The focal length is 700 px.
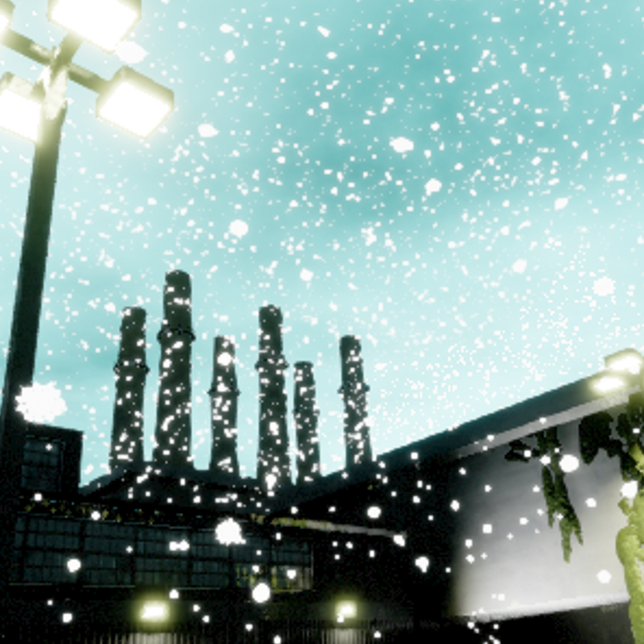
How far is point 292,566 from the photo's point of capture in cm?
1888

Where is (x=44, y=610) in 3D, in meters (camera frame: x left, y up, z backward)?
(5.64, -6.03, -14.33)

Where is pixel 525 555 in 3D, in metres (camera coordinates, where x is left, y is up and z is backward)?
(-6.15, -7.12, -19.82)

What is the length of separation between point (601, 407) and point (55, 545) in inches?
572

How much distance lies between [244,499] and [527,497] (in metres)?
26.8

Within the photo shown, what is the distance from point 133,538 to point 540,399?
11780 millimetres

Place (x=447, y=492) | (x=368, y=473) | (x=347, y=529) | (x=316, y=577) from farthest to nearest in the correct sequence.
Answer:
(x=368, y=473), (x=447, y=492), (x=347, y=529), (x=316, y=577)

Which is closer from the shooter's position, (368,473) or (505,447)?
(505,447)

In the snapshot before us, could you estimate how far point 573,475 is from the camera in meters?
19.4

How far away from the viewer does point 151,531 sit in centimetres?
1668

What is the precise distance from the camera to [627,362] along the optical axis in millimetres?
15791

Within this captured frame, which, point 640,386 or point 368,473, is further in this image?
point 368,473

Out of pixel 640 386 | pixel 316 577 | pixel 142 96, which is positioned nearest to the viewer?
pixel 142 96

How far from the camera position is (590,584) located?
59.2 feet

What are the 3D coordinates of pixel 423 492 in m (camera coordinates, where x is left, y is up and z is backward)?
(-3.61, -6.11, -23.60)

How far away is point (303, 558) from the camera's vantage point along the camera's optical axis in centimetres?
1925

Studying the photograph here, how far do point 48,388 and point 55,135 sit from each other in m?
5.86

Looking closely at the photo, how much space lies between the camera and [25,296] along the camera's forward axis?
6.64m

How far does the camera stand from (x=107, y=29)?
767 centimetres

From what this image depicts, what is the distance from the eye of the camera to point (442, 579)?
71.7 ft

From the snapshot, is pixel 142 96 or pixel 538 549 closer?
pixel 142 96

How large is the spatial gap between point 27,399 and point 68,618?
43.4 feet

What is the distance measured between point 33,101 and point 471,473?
699 inches
